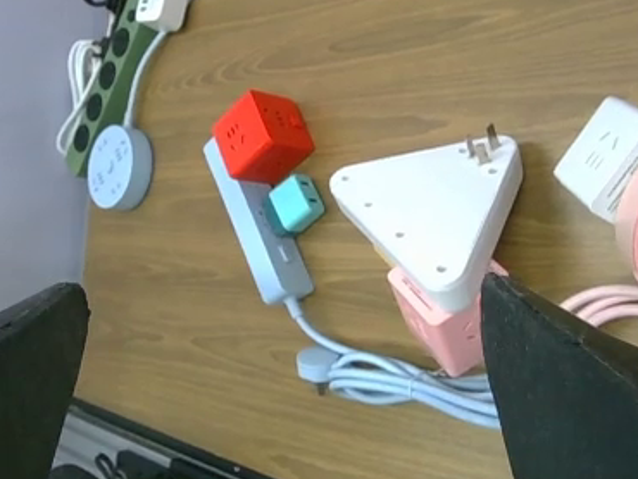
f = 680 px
the white triangular plastic adapter side relative to gripper (left/right):
Right
TCP advance needed to reach the white triangular plastic adapter:
0.199 m
